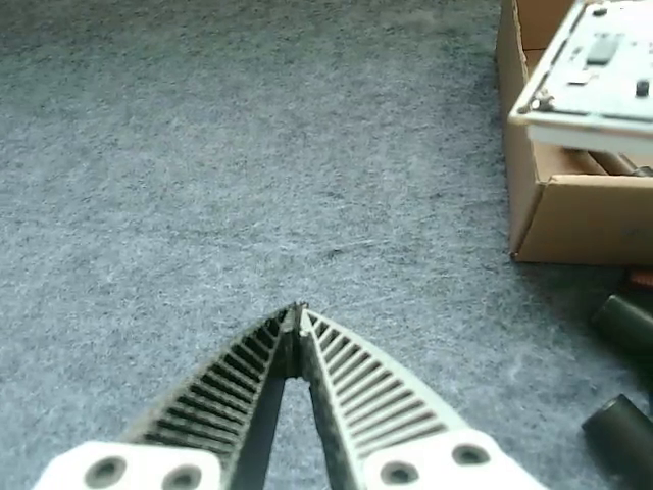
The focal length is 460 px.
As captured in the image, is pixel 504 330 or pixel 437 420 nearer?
pixel 437 420

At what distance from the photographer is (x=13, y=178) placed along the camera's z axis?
0.296 metres

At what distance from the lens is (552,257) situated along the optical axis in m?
0.194

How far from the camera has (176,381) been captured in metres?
0.200

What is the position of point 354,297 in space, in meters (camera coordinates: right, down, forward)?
(0.013, 0.024, 0.206)

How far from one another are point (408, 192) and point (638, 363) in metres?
0.120

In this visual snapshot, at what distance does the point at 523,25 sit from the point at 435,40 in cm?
5.6

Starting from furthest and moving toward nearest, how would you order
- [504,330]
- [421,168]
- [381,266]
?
[421,168] → [381,266] → [504,330]

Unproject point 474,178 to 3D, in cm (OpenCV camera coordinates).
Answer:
(7.5, -3.3, 23.1)

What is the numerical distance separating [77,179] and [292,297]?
0.168 metres

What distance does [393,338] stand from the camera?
0.634 feet

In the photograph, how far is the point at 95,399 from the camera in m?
0.202

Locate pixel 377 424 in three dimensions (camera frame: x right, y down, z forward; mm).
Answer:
(10, 34, 88)

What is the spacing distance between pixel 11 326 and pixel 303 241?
153 mm

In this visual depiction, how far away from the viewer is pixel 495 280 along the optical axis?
0.654 ft

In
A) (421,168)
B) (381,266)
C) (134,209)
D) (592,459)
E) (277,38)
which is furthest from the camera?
(277,38)

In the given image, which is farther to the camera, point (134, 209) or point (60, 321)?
point (134, 209)

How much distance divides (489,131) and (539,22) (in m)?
0.071

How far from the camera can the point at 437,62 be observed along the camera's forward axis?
0.285 m

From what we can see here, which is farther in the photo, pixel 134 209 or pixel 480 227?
pixel 134 209

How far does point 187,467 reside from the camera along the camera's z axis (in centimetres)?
7.2

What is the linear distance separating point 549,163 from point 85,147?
277mm

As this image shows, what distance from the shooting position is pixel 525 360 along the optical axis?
179mm
